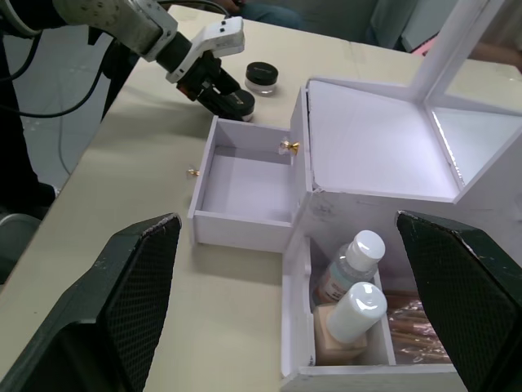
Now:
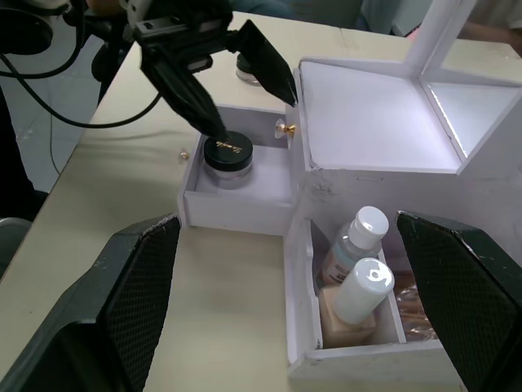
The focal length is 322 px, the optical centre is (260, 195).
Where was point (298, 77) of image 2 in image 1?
[304, 97]
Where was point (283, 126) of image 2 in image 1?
[287, 143]
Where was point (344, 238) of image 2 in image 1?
[342, 258]
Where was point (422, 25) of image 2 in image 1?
[429, 51]
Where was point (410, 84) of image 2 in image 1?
[414, 108]
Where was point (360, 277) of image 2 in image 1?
[354, 300]
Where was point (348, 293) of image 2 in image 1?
[342, 314]
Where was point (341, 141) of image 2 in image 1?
[343, 164]
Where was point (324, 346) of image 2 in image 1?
[316, 363]
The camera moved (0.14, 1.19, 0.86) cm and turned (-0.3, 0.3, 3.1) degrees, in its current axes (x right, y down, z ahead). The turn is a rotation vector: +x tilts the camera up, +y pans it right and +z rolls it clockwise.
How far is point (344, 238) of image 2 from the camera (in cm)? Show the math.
Same point in image 1: (342, 258)
Lens distortion: small
Corrected for the turn = (342, 258) rotated by (0.3, -0.3, -3.1) degrees = (343, 252)
Disparity in y = 252 − 238 = 14 px
Pixels from centre = 252 − 195 = 57 px
Depth = (focal length × move down − pixels from centre × move ahead) / disparity = (322 × 1.19 − 57 × 0.86) / 14 = (383.18 − 49.02) / 14 = 334.16 / 14 = 23.9 cm
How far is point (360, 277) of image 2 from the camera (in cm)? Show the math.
Same point in image 1: (354, 300)
Lens distortion: small
Corrected for the turn = (354, 300) rotated by (0.3, -0.3, -3.1) degrees = (357, 293)
Disparity in y = 293 − 277 = 16 px
Pixels from centre = 293 − 195 = 98 px
Depth = (focal length × move down − pixels from centre × move ahead) / disparity = (322 × 1.19 − 98 × 0.86) / 16 = (383.18 − 84.28) / 16 = 298.9 / 16 = 18.7 cm
